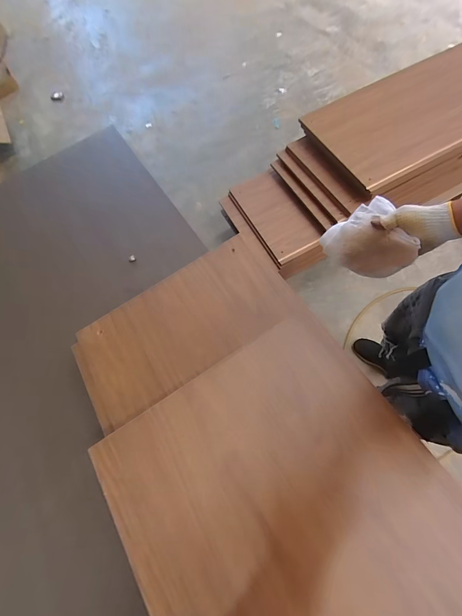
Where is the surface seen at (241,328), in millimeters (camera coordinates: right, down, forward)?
(24, 43, 654)

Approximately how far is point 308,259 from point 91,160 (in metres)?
0.89

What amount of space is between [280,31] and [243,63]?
38.6cm

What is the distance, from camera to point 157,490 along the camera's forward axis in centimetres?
51.6

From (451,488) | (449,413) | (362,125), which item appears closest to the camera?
(449,413)

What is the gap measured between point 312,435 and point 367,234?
1.311 feet

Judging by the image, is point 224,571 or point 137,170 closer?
point 224,571

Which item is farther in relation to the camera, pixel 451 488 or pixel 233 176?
pixel 233 176

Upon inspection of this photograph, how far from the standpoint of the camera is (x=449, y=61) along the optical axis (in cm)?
119.9

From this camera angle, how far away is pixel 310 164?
1189 millimetres

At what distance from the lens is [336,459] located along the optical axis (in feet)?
1.75

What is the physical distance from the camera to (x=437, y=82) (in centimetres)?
115.9

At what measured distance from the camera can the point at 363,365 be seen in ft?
4.05

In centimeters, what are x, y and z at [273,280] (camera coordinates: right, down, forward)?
(9.9, -6.5, 68.4)

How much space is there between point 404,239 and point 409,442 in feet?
1.21

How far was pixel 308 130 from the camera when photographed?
118.9 centimetres

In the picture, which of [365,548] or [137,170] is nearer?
[365,548]

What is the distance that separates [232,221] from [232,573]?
117.1 cm

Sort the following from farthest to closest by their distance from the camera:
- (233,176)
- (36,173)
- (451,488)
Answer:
(233,176)
(36,173)
(451,488)

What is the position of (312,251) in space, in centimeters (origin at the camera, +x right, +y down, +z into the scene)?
(33.7, -23.5, 120.5)

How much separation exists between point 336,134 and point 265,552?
1306 millimetres

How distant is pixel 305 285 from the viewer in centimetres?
142.4

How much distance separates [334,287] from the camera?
140.9 centimetres
